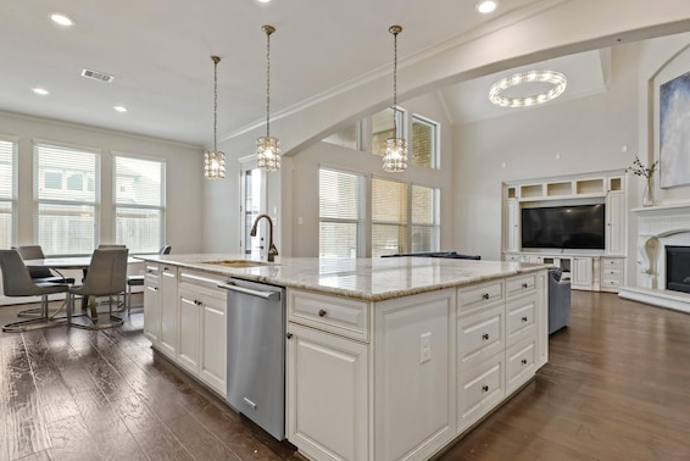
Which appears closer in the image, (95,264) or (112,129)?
(95,264)

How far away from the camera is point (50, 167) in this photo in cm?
597

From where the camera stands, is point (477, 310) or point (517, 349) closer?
point (477, 310)

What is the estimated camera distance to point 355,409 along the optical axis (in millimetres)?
1497

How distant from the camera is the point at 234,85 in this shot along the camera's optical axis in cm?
462

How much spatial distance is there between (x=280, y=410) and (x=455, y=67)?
3.25 metres

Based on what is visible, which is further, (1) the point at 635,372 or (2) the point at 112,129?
(2) the point at 112,129

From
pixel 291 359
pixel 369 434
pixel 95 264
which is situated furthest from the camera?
pixel 95 264

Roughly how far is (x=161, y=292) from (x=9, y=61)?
312 cm

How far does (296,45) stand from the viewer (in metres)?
3.63

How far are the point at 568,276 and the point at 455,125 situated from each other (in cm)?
445

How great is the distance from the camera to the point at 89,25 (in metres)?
3.27

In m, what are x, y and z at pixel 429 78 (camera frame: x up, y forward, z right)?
(1.53, 3.69, 0.86)

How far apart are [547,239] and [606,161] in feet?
6.09

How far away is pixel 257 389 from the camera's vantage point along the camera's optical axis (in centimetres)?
198

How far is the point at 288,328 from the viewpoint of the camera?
1.81 meters

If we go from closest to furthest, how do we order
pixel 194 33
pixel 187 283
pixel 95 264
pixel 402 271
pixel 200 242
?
pixel 402 271, pixel 187 283, pixel 194 33, pixel 95 264, pixel 200 242

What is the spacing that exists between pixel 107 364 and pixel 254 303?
2.02 m

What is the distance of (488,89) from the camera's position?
26.4 feet

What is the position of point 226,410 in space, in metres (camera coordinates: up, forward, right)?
(-1.13, 2.30, -0.74)

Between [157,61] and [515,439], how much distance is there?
4585mm

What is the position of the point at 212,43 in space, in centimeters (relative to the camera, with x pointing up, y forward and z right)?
(180, 358, -126)

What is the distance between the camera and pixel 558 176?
7512 millimetres
